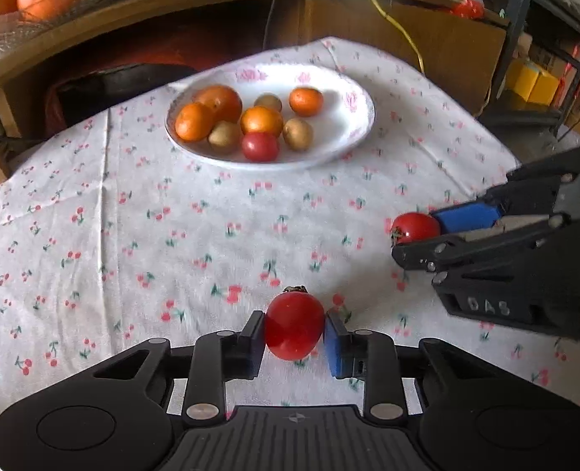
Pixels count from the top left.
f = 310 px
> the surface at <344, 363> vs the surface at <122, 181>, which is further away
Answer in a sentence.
In this photo, of the surface at <344, 363> and the surface at <122, 181>, the more distant one is the surface at <122, 181>.
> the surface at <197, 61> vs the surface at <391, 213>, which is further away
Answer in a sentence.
In this photo, of the surface at <197, 61> and the surface at <391, 213>, the more distant one is the surface at <197, 61>.
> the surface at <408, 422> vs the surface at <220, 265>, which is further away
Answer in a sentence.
In this photo, of the surface at <408, 422> and the surface at <220, 265>, the more distant one is the surface at <220, 265>.
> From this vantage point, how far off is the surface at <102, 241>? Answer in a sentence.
The depth of the surface at <102, 241> is 8.0 inches.
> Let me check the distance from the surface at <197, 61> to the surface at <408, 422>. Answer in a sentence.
The estimated distance from the surface at <408, 422> to the surface at <197, 61> is 16.9 inches.
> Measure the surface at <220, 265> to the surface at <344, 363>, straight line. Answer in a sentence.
As the crow flies, the surface at <220, 265> to the surface at <344, 363> is 4.5 inches.
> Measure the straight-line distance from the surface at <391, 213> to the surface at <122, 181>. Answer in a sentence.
The straight-line distance between the surface at <391, 213> and the surface at <122, 181> is 8.8 inches.
